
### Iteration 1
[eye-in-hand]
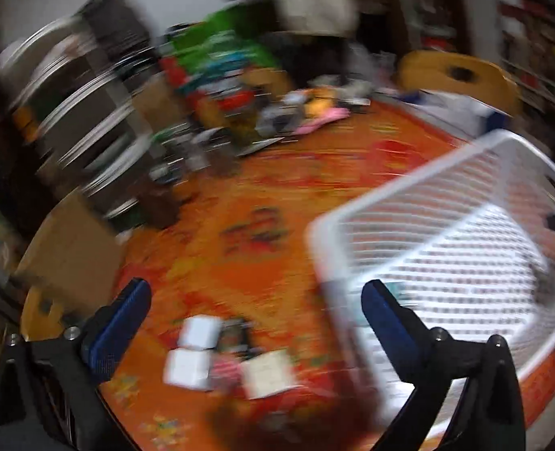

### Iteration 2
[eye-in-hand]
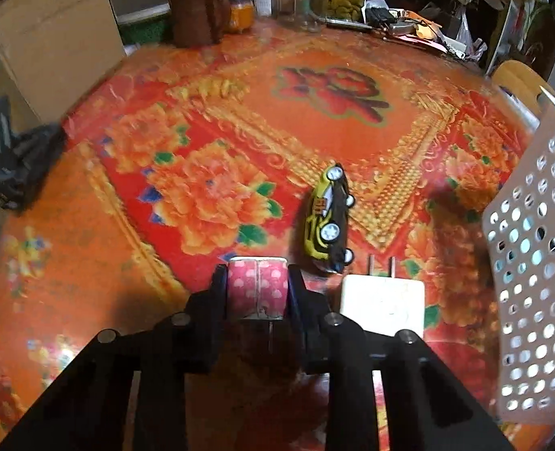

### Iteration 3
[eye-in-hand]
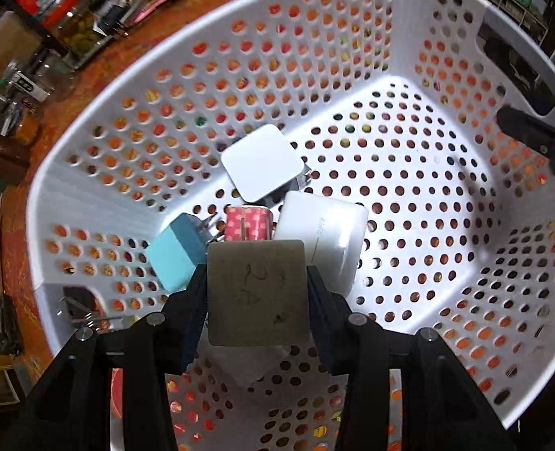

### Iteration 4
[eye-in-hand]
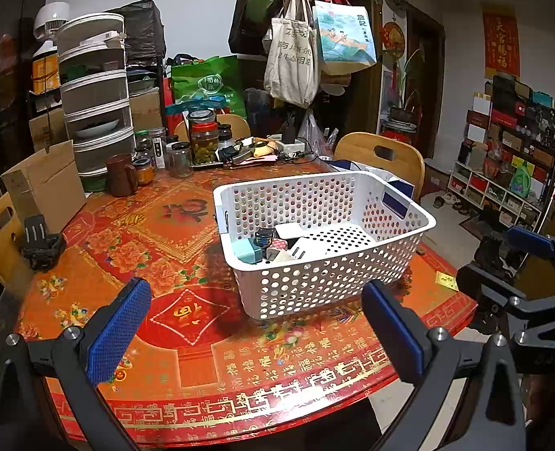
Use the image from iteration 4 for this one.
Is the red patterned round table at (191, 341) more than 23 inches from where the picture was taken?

No.

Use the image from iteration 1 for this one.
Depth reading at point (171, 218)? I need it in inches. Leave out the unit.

20.9

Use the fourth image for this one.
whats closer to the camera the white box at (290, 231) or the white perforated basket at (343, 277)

white perforated basket

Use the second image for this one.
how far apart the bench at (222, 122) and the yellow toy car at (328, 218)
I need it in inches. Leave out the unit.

5.6

